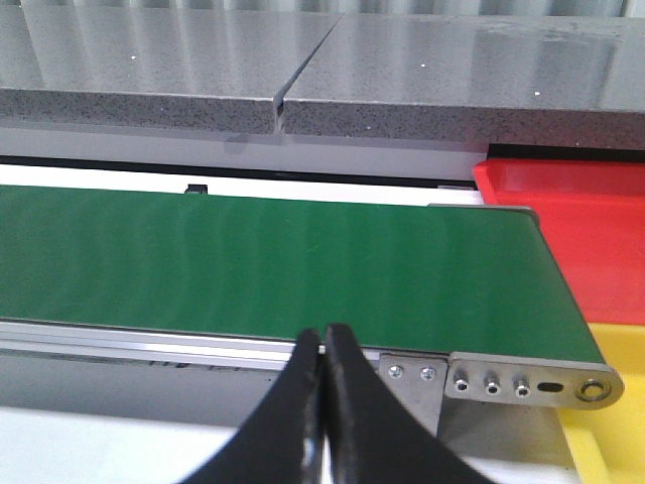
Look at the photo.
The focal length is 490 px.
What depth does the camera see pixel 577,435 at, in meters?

0.254 m

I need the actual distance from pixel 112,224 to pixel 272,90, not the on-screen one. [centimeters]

25.7 cm

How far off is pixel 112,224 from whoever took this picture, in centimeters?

35.0 cm

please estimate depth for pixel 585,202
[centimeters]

51.5 cm

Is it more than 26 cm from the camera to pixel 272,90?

yes

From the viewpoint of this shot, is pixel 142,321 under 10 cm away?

no

